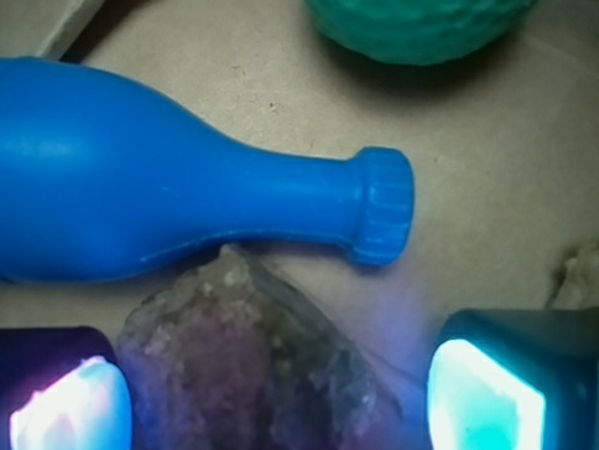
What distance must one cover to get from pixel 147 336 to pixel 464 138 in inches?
2.39

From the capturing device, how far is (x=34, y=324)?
0.245ft

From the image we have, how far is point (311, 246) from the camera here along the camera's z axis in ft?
0.24

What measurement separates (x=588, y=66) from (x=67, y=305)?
0.11 m

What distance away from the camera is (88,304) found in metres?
0.07

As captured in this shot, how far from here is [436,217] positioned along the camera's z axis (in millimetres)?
72

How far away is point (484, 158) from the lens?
0.07 meters

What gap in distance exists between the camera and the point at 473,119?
0.240ft

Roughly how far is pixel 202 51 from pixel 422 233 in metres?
0.05

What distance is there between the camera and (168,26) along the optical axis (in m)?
0.08

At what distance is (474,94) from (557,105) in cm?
1.4

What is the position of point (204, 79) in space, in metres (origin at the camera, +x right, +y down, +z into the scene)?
(-0.018, -0.029, 0.078)

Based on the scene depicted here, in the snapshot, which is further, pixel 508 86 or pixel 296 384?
pixel 508 86

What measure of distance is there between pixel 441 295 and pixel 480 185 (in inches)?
0.79

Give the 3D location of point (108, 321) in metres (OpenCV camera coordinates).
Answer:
(-0.036, 0.018, 0.073)

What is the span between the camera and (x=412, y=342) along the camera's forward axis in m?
0.07

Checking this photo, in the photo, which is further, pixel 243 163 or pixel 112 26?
pixel 112 26

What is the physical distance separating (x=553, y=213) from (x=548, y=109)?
18 mm

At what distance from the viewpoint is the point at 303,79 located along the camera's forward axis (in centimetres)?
7.6

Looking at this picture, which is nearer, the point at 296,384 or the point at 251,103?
the point at 296,384

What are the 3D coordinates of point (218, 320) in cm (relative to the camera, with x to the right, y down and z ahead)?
(-1.0, 1.2, 4.9)
